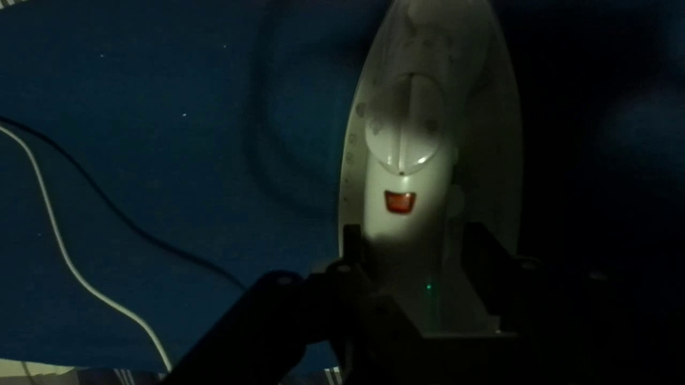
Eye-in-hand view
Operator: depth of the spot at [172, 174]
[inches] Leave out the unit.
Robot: 12.6
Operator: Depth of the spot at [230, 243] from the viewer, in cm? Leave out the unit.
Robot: 32.0
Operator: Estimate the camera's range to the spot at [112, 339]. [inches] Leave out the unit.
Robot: 15.1
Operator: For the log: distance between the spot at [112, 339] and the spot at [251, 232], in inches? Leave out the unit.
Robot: 8.0
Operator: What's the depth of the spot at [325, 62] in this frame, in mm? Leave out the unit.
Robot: 263
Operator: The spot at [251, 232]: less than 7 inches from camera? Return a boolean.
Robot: false
